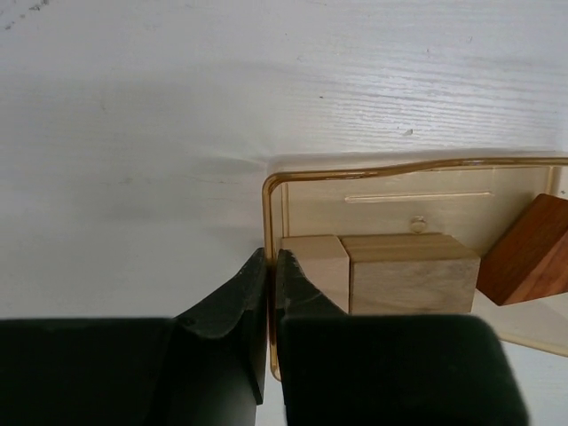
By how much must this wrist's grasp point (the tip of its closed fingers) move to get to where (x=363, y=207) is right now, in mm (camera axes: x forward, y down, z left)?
(25, -22, -45)

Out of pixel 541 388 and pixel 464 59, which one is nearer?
pixel 464 59

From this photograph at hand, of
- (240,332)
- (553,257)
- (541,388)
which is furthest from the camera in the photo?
(541,388)

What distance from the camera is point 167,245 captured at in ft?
0.599

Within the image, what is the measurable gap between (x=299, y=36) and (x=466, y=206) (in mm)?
116

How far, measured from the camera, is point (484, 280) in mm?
178

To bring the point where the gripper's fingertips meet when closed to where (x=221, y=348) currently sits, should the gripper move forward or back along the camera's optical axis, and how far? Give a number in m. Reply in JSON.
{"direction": "back", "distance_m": 0.104}

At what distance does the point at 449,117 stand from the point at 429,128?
0.011m

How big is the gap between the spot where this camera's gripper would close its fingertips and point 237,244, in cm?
3.9

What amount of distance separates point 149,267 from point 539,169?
0.204m

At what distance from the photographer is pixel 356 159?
0.565 feet

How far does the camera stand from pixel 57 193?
0.175m

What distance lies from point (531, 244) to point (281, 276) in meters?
0.131

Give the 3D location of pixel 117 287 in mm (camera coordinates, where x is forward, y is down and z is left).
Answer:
(188, 38, 92)

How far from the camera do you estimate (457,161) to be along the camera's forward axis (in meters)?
0.172

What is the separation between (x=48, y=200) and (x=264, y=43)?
0.133 m

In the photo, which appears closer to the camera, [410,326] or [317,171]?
[410,326]

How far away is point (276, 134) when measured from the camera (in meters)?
0.169

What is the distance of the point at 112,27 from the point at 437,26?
148 mm

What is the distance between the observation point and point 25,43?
15.7cm

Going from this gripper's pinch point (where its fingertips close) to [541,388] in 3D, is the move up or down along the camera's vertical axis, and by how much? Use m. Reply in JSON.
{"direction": "down", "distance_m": 0.087}

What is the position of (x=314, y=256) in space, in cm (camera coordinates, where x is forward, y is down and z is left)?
(16.7, 1.8, -1.3)

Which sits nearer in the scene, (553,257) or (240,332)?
(240,332)

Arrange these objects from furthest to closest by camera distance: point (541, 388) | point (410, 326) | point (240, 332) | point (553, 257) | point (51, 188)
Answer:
point (541, 388) > point (51, 188) > point (553, 257) > point (240, 332) > point (410, 326)

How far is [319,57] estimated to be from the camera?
0.160 metres

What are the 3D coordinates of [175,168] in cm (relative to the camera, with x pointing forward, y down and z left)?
(17.2, -2.5, 5.5)

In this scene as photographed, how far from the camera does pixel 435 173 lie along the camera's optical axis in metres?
0.170
